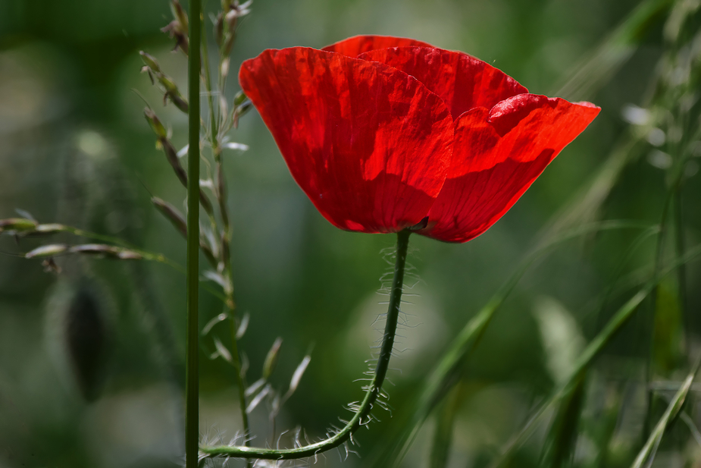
- From end to end, how long is the poppy petal at (354, 135) (cm)? Just the number.
= 4.5
- How far into the scene is the red poppy flower, counting from the camera (cm)? Just the number.
= 13.2
